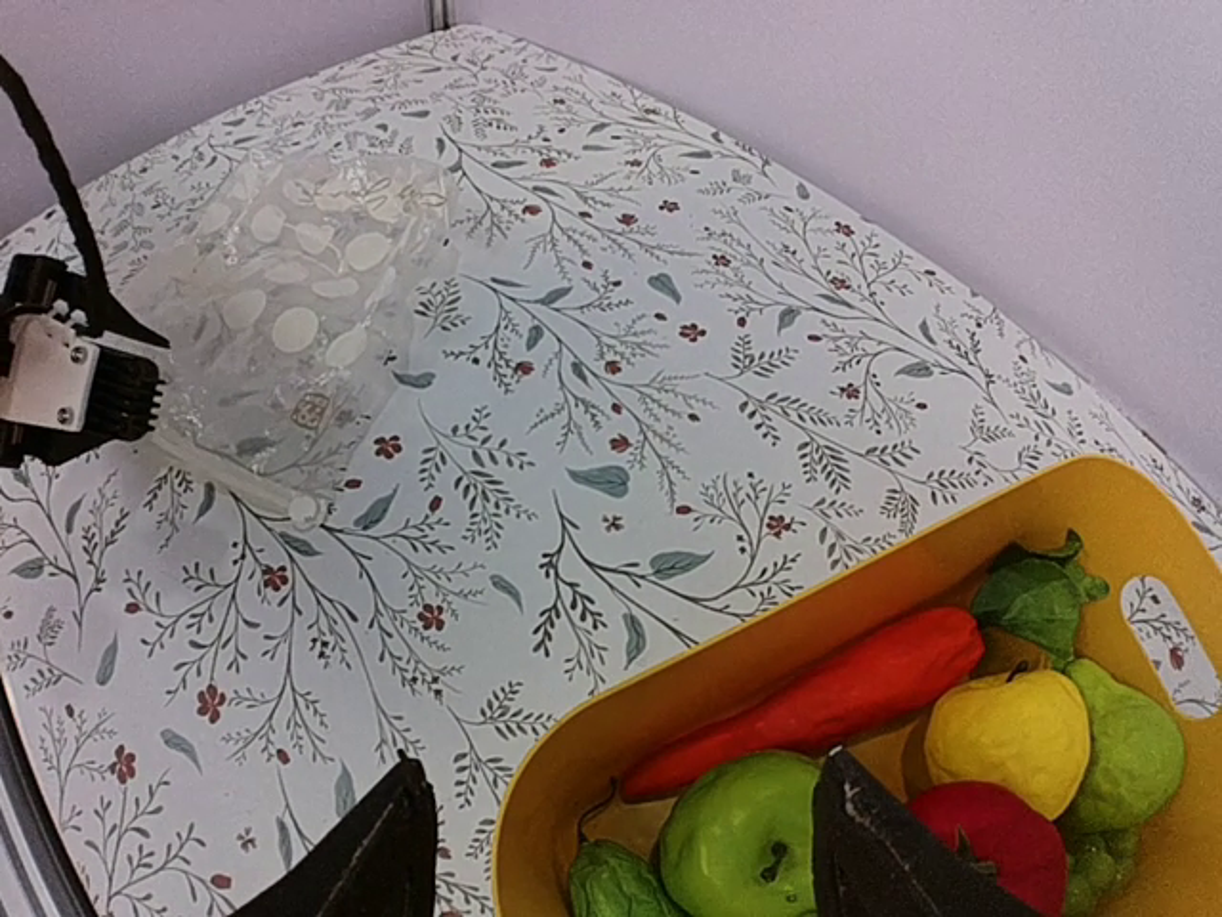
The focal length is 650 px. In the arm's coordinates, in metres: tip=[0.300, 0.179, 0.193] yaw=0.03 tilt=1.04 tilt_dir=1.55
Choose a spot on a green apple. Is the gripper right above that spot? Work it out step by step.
Green apple: pixel (736, 851)
Going straight down, the gripper lands at: (593, 825)
Gap right in the picture ≈ 0.046 m
Gap up in the picture ≈ -0.013 m
Picture right, in the arm's axes = (cos(yaw), sin(yaw)) = (cos(0.03), sin(0.03)) = (1.000, 0.030)
Picture up, in the arm's axes = (-sin(yaw), cos(yaw)) = (-0.030, 1.000)
Move = gap right × picture right + gap up × picture up = 0.046 × (1.000, 0.030) + (-0.013) × (-0.030, 1.000) = (0.046, -0.012) m
Goal = tip + move = (0.300, 0.179) + (0.046, -0.012) = (0.346, 0.167) m
Distance to move = √(0.046² + (-0.012)²) = 0.048 m
Lined up (within 0.02 m)? 0.048 ≥ 0.02, so no
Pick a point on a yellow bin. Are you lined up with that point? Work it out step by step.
Yellow bin: pixel (1135, 533)
Going straight down, the gripper lands at: (593, 825)
Gap right in the picture ≈ 0.248 m
Gap up in the picture ≈ 0.088 m
Picture right, in the arm's axes = (cos(yaw), sin(yaw)) = (cos(0.03), sin(0.03)) = (1.000, 0.030)
Picture up, in the arm's axes = (-sin(yaw), cos(yaw)) = (-0.030, 1.000)
Move = gap right × picture right + gap up × picture up = 0.248 × (1.000, 0.030) + 0.088 × (-0.030, 1.000) = (0.245, 0.095) m
Goal = tip + move = (0.300, 0.179) + (0.245, 0.095) = (0.545, 0.274) m
Distance to move = √(0.245² + 0.095²) = 0.263 m
Lined up (within 0.02 m)? 0.263 ≥ 0.02, so no
